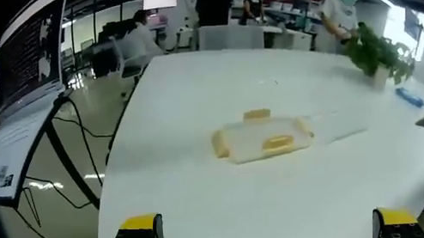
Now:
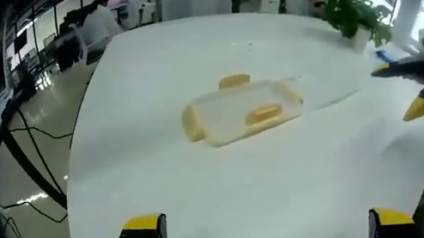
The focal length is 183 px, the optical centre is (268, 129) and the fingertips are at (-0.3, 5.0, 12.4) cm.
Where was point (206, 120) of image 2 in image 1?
[231, 142]
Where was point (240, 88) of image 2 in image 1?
[261, 120]
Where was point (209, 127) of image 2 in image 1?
[233, 148]
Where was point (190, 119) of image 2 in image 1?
[219, 140]
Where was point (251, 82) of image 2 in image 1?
[270, 117]
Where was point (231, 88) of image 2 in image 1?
[253, 119]
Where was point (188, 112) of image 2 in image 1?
[217, 134]
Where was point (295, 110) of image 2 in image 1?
[305, 141]
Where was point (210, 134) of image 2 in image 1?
[233, 153]
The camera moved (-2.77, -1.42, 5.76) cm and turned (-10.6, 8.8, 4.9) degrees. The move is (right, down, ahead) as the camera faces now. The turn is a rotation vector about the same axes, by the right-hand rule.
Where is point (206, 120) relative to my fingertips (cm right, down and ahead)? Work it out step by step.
In image 1: (231, 142)
Lens distortion: small
Without the rotation = (231, 142) rotated by (10.6, -8.8, -4.9) degrees = (200, 112)
Shift in y = 112 - 120 = -8 px, too small to triangulate
Depth ≈ 26.3 cm
Right of the camera ≈ -9.2 cm
Down from the camera ≈ -1.4 cm
Offset = (right, down, depth) - fingertips = (-9.2, -1.4, 26.3) - (-0.3, 5.0, 12.4) = (-8.9, -6.4, 13.9) cm
Would the fingertips close on that exact spot? no
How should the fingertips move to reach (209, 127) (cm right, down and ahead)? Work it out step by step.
In image 1: (233, 148)
Lens distortion: small
Without the rotation = (233, 148) rotated by (10.6, -8.8, -4.9) degrees = (203, 118)
Shift in y = 118 - 127 = -9 px, too small to triangulate
Depth ≈ 25.3 cm
Right of the camera ≈ -8.4 cm
Down from the camera ≈ -0.3 cm
Offset = (right, down, depth) - fingertips = (-8.4, -0.3, 25.3) - (-0.3, 5.0, 12.4) = (-8.1, -5.3, 12.9) cm
Would the fingertips close on that exact spot? no
